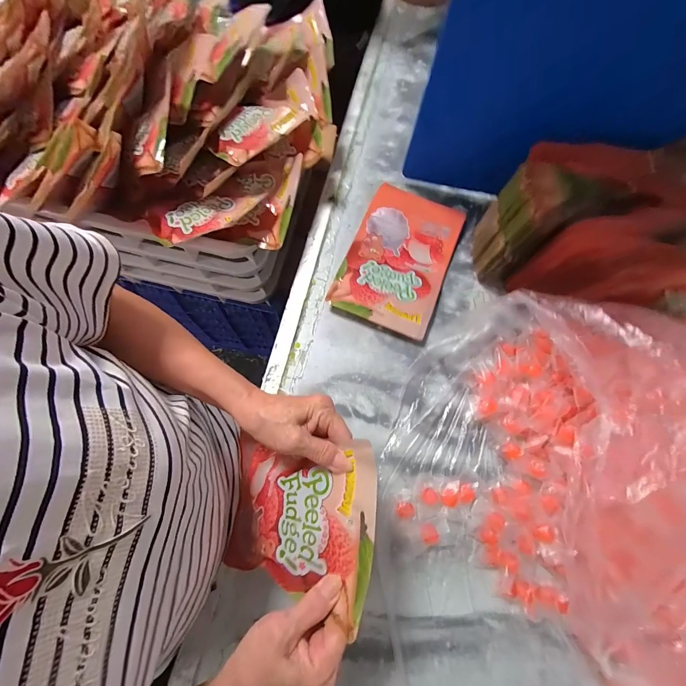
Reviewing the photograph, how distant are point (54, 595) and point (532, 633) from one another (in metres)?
0.49

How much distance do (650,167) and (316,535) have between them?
57.5cm

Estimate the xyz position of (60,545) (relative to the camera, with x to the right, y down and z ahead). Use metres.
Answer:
(-0.158, 0.113, 0.179)

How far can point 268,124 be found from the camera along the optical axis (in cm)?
47.3

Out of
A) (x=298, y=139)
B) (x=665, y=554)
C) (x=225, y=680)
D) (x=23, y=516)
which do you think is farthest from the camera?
(x=298, y=139)

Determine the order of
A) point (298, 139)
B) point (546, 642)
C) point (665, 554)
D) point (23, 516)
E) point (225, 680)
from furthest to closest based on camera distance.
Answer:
point (298, 139), point (546, 642), point (665, 554), point (225, 680), point (23, 516)

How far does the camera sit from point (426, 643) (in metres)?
0.37

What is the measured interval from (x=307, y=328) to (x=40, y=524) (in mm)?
350

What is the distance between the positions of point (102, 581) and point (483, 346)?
1.561ft

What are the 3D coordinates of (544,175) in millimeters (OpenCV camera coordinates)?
(246, -204, 391)

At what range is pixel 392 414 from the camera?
0.45 metres

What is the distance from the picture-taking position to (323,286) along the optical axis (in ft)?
1.65

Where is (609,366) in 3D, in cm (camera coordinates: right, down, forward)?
(33.7, 2.9, 40.7)

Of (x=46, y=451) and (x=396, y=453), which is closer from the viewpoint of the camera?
(x=46, y=451)

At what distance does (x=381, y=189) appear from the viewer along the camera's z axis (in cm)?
55.0

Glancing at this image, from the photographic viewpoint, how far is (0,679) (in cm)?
15.3

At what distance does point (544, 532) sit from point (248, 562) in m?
0.35

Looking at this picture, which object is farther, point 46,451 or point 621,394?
point 621,394

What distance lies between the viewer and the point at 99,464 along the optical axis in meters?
0.20

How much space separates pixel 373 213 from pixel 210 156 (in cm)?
26.9

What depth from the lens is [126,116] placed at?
44.3 cm

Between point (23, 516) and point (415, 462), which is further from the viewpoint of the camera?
point (415, 462)

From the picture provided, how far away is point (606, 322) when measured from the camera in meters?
0.37
